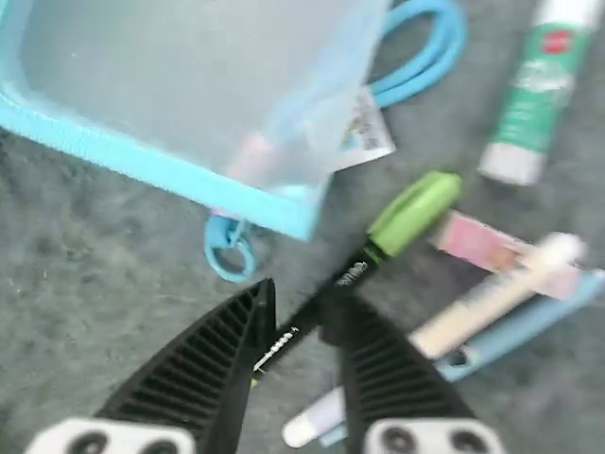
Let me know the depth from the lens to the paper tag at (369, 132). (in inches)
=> Roughly 6.9 in.
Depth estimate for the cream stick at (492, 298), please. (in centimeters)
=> It's 16.5 cm away.
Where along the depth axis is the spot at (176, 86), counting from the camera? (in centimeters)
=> Somewhere near 16.5 cm.
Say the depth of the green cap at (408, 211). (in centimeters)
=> 17.1 cm.
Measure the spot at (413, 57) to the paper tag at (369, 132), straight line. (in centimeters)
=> ~3.4 cm
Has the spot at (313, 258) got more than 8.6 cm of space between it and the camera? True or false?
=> true
